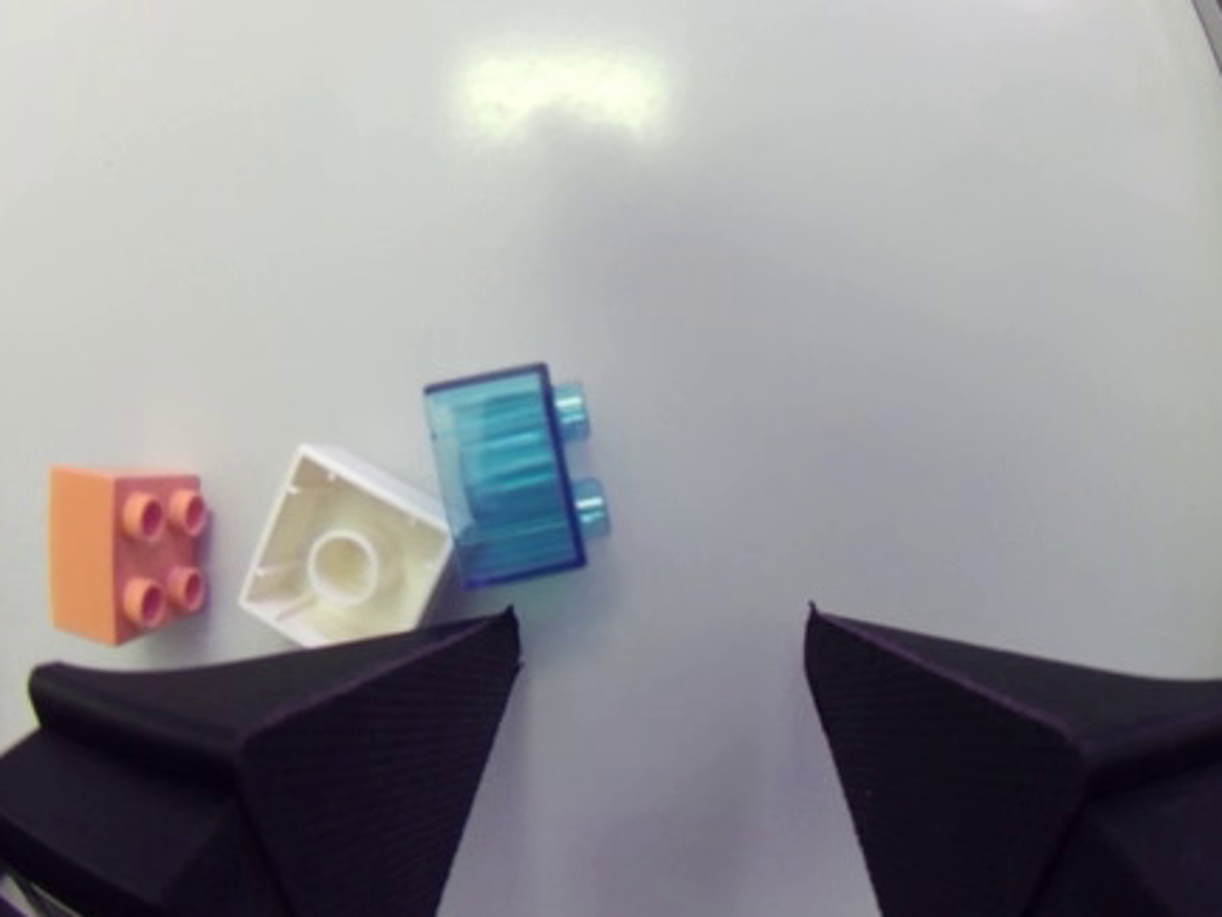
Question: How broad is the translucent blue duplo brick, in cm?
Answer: 2.0

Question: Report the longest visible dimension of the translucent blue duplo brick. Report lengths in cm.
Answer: 3.1

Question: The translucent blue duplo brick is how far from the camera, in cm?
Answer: 9.4

